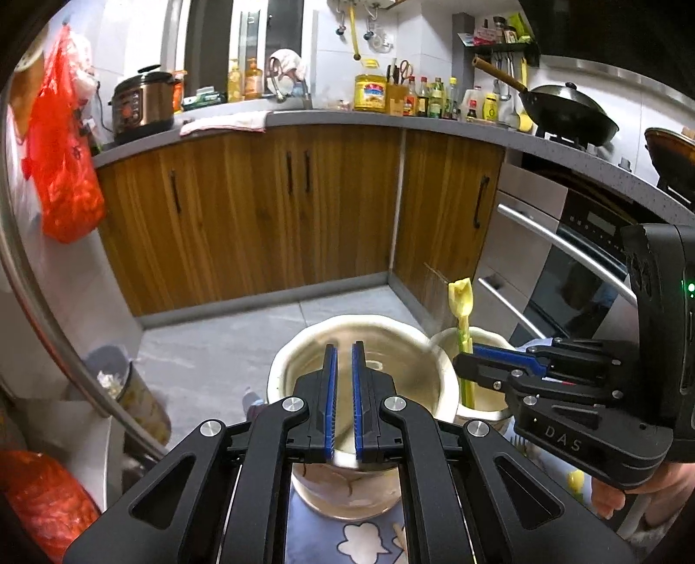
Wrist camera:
Question: how far past the surface at (408, 450) is the surface at (434, 98), depth-wise
Use meters. Digits only.
Answer: 0.948

Question: Please compare the surface at (378, 432) and the surface at (134, 352) and say which is nearer to the camera.
Answer: surface at (378, 432)

Question: At what distance from the camera does the surface at (313, 422) appear, in meters? Digits only.
Answer: 0.076

Question: Tell me the distance from the viewpoint to the surface at (466, 85). Use meters. Digits only.
Answer: 1.000

Question: How far does the surface at (353, 329) lie from the point of view of this shot, in meters? Digits only.
Answer: 0.139

Question: How far is the surface at (353, 329) away from the surface at (134, 352), in meters? Digits only.
Answer: 1.156

